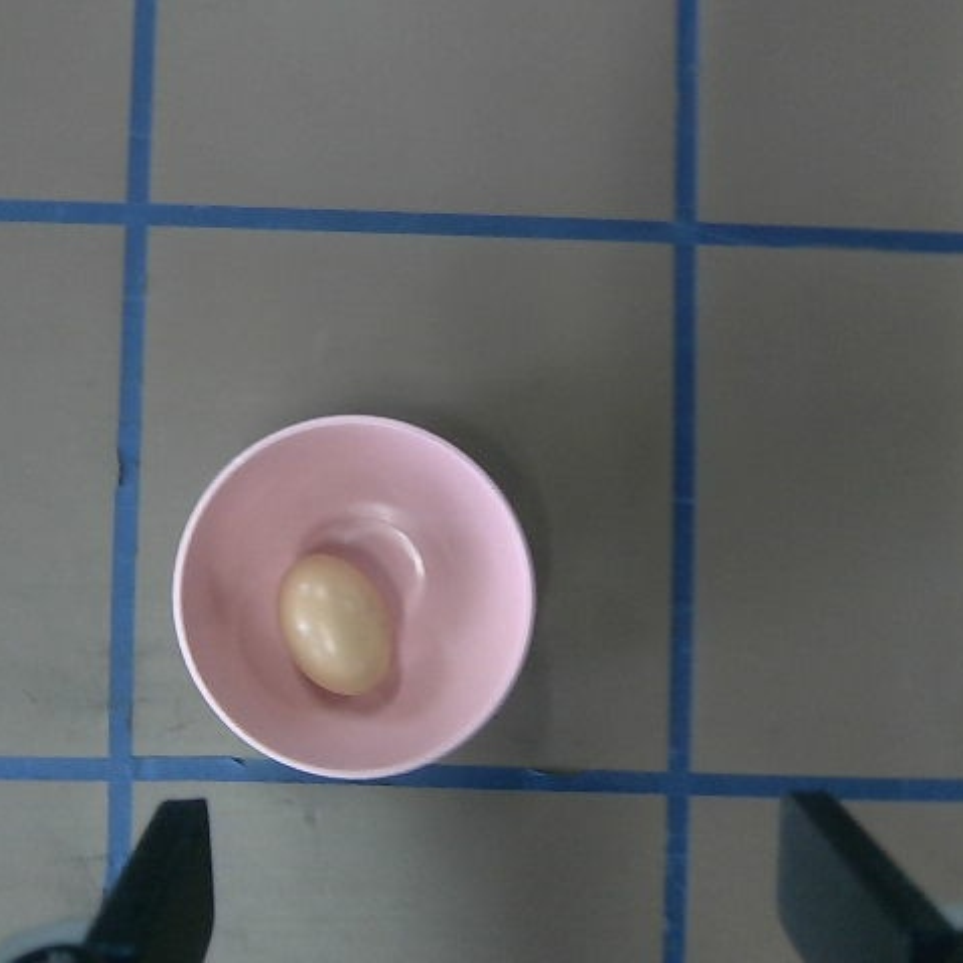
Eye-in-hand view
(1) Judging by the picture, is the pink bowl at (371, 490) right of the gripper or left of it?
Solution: left
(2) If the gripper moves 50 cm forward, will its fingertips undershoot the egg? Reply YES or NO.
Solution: NO
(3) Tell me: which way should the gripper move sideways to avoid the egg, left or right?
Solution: right
